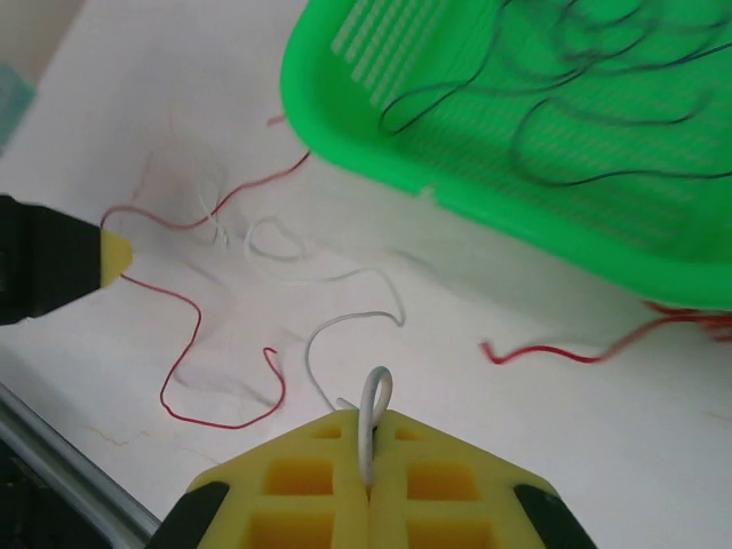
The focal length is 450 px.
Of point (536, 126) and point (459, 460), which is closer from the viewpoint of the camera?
point (459, 460)

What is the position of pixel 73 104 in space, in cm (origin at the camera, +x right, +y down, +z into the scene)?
(-28.4, -16.7, 43.6)

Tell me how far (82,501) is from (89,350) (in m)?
0.11

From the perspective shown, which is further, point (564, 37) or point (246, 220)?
point (246, 220)

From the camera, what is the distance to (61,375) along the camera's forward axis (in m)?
0.36

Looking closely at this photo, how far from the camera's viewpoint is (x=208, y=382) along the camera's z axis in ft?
1.04

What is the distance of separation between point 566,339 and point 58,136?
479 mm

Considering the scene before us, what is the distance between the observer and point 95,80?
1.428ft

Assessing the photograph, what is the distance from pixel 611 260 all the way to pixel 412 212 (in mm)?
151

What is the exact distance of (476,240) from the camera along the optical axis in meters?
0.28

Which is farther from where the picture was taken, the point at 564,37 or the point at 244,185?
the point at 244,185

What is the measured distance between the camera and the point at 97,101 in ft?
1.40

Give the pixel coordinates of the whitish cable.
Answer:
[366, 426]

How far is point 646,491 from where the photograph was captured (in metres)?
0.23

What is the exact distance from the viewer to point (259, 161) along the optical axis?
0.35 m

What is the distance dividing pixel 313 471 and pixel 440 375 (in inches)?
8.14

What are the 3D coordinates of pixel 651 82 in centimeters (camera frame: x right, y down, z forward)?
(17.3, -11.5, 26.7)

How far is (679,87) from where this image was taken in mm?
262
